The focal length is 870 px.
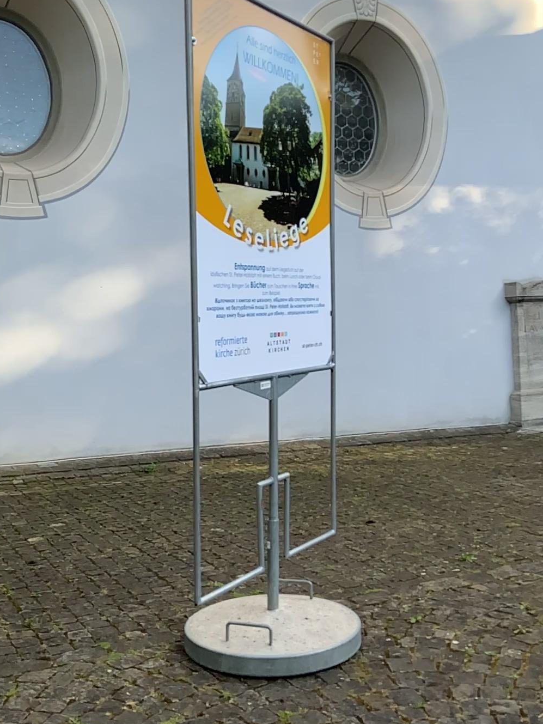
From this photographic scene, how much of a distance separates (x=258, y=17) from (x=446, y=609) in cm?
234

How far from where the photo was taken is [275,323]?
318cm

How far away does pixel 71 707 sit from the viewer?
267 cm

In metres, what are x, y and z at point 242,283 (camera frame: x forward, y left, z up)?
(2.99, 0.10, 0.27)

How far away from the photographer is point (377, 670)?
2918 mm

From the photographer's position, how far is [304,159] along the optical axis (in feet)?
10.8

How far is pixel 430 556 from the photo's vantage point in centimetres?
422

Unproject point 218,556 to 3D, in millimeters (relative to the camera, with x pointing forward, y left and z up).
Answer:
(4524, 274, -1000)

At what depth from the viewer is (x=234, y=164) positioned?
9.66ft

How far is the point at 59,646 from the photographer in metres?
3.15

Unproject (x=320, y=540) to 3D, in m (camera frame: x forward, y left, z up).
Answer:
(4.49, -0.25, -0.91)

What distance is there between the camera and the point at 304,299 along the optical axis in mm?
3339

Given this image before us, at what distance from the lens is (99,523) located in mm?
5059
